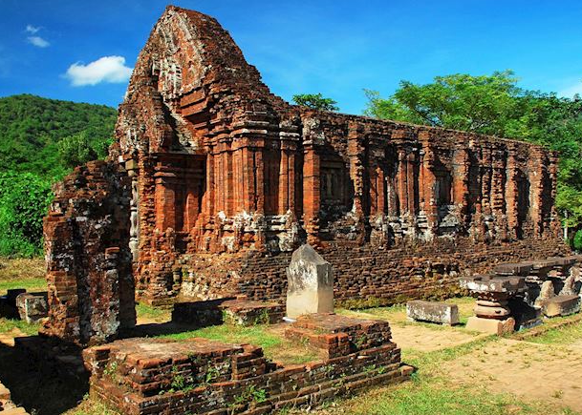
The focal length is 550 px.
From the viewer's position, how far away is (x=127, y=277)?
29.3 feet

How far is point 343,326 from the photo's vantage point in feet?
26.1

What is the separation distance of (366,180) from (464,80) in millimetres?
23868

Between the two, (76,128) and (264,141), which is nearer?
(264,141)

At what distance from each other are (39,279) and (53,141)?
37.8 metres

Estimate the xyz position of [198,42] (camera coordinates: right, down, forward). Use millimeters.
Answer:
(-2439, -4346, 14637)

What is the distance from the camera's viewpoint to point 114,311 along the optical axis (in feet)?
27.2

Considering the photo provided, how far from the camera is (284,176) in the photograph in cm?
1422

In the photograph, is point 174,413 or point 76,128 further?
point 76,128

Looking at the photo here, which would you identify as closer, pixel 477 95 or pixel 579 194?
pixel 579 194

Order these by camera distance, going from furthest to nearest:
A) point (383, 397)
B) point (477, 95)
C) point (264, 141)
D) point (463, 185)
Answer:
point (477, 95) → point (463, 185) → point (264, 141) → point (383, 397)

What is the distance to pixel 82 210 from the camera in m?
8.26

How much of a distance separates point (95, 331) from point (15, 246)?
17.2 meters

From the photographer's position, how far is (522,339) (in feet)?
36.8

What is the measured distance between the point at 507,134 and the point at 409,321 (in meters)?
24.2

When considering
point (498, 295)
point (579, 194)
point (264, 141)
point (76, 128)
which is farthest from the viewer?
point (76, 128)

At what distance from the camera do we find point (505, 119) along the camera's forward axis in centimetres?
3525

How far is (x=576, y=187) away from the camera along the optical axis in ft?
102

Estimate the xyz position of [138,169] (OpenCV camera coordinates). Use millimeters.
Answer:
(-4142, -1034, 15009)

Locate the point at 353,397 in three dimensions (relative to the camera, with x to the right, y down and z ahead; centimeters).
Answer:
(83, 254, 737)

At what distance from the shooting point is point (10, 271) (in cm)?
1933

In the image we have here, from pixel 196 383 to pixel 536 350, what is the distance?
6788 millimetres

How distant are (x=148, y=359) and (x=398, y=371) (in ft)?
12.7
